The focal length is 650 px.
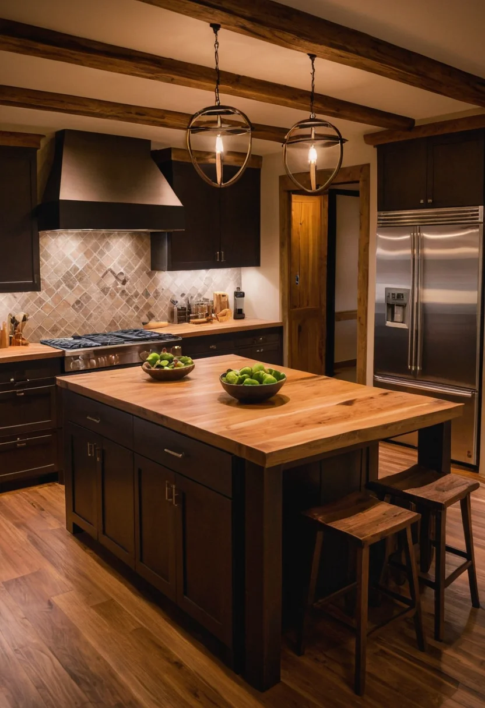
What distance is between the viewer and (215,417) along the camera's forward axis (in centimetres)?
285

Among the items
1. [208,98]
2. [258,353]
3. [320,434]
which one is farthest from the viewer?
[258,353]

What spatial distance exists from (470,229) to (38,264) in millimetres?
3388

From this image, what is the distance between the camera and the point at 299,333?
7.20 m

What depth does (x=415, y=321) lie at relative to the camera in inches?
210

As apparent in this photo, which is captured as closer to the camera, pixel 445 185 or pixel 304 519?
pixel 304 519

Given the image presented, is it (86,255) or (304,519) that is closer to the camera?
(304,519)

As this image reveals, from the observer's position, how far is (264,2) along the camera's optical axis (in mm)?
2785

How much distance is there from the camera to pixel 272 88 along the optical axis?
4.14m

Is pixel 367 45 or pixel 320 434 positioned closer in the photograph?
pixel 320 434

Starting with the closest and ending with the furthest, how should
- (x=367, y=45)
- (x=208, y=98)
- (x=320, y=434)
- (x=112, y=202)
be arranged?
(x=320, y=434) → (x=367, y=45) → (x=208, y=98) → (x=112, y=202)

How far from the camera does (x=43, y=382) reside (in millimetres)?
4844

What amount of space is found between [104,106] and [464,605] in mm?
3812

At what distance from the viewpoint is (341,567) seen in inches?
122

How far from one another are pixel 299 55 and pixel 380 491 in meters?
2.35

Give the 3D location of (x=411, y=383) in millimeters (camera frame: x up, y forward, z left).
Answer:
(-251, 5434, -1414)

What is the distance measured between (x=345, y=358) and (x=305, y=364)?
1069 millimetres

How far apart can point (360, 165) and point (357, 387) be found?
2.90 meters

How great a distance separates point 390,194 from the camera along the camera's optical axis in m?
5.46

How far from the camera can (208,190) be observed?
20.7 ft

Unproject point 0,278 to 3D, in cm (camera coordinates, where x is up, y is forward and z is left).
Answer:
(58, 502, 187)

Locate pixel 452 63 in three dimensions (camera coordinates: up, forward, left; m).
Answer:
(1.68, 3.76, -1.22)

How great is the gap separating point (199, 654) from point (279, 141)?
434 centimetres
